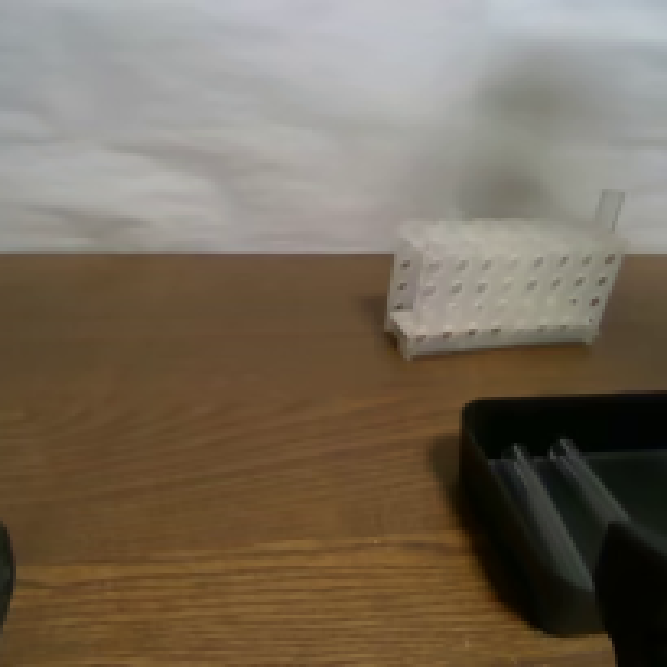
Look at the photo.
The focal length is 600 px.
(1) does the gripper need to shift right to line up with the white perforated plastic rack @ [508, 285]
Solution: Yep.
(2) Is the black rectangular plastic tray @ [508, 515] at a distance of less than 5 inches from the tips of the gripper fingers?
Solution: Nope.
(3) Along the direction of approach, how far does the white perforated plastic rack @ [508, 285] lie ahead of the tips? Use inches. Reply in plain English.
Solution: 14.7 inches along the approach axis.
